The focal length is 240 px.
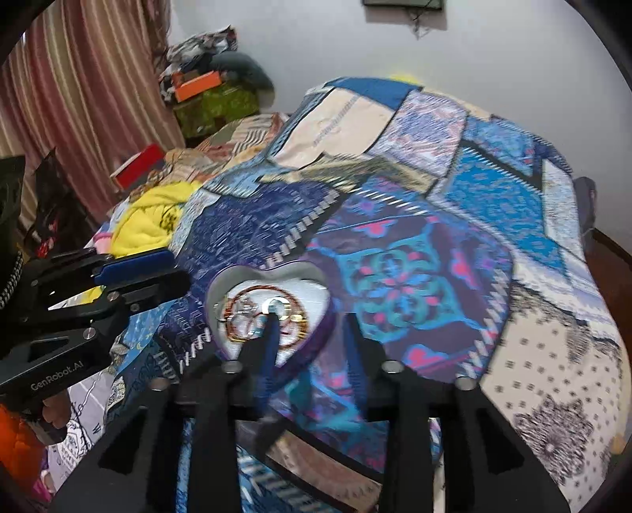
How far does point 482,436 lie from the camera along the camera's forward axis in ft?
0.14

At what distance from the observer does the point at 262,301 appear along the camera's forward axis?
0.18 metres

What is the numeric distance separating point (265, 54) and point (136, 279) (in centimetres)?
170.6

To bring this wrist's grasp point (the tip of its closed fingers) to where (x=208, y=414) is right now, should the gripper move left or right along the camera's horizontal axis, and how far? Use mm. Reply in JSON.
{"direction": "left", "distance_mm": 29}

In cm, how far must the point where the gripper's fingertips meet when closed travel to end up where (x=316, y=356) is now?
5.9

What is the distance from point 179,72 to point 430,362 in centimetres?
180.7

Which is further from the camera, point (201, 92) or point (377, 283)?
point (201, 92)

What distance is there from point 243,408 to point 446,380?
159 mm

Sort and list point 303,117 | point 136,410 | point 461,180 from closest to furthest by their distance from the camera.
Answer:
1. point 136,410
2. point 461,180
3. point 303,117

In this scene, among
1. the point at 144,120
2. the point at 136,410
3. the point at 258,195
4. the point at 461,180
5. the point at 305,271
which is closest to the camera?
the point at 136,410

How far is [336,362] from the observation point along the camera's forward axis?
0.563ft

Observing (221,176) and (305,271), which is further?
(221,176)

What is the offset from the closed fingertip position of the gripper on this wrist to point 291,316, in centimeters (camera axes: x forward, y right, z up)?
(4.5, -1.3, -0.4)

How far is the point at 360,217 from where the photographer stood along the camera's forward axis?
0.24 m

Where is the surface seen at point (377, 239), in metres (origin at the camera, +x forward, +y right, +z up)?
(0.218, 0.064, 0.020)

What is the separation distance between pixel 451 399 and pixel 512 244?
0.29m

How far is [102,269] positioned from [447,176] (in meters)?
0.50

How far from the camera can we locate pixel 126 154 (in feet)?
4.00

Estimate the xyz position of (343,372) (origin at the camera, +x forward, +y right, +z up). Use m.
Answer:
(0.166, 0.026, -0.082)

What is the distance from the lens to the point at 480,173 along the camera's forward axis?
0.38m

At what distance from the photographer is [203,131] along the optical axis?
52.71 inches

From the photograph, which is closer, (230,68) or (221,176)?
(221,176)

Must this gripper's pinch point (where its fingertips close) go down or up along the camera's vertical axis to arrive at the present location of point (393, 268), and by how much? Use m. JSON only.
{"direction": "up", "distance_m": 0.030}

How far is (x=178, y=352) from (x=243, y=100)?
164.6 cm

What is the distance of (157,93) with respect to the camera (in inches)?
45.80

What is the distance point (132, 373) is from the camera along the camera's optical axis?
204mm

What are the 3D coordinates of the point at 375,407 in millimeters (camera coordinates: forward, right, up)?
(63, 21, -45)
